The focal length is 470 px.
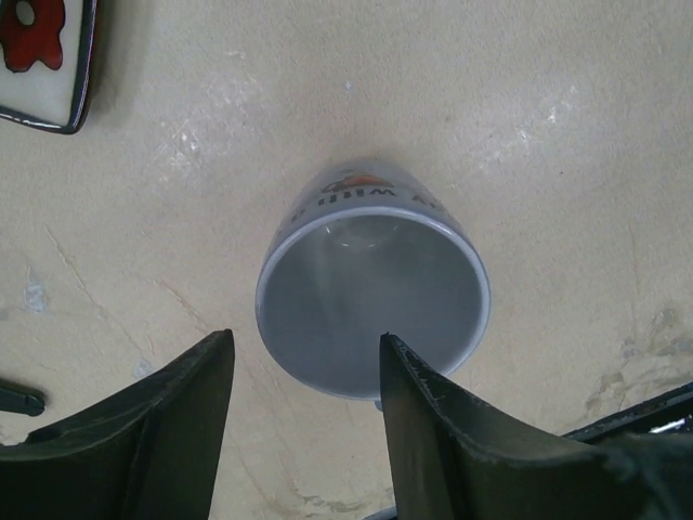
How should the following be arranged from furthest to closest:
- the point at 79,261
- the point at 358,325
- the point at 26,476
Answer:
1. the point at 79,261
2. the point at 358,325
3. the point at 26,476

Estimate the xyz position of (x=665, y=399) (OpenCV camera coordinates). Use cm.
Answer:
(18.3, 8.0, 27.2)

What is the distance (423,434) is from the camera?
8.0 centimetres

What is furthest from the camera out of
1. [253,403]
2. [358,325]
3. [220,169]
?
[253,403]

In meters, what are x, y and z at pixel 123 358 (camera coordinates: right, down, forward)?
(-0.125, 0.055, 0.257)

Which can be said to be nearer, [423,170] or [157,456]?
[157,456]

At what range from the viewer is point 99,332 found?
248 mm

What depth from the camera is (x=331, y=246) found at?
0.212 meters

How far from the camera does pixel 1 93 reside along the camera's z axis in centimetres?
17.2

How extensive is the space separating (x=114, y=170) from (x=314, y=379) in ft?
0.443

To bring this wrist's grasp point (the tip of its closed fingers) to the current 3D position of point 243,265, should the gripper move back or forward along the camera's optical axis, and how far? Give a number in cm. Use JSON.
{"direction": "forward", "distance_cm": 8.2}

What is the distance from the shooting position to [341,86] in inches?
7.53

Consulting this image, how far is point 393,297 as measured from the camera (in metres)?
0.191

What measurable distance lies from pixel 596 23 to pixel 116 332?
0.265 metres

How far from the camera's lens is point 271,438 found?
0.287m

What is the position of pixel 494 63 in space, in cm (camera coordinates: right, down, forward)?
(5.9, -7.8, 18.8)

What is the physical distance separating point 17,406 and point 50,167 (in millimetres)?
153

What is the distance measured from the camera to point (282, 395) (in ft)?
0.886

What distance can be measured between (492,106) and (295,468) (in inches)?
9.56

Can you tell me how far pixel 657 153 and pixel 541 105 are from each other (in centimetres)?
5.8

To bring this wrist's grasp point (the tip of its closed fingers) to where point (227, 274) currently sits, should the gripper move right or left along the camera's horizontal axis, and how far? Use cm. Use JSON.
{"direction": "left", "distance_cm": 4.7}

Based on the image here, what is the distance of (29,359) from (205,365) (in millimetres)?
210

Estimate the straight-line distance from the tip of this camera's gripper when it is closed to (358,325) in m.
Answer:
0.038

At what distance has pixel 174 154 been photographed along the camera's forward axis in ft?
0.668

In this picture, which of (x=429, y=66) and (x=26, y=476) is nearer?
(x=26, y=476)

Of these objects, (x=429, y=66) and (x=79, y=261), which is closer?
(x=429, y=66)

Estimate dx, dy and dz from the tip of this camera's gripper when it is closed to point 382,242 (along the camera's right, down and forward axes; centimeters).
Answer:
(2.9, -3.3, 6.4)
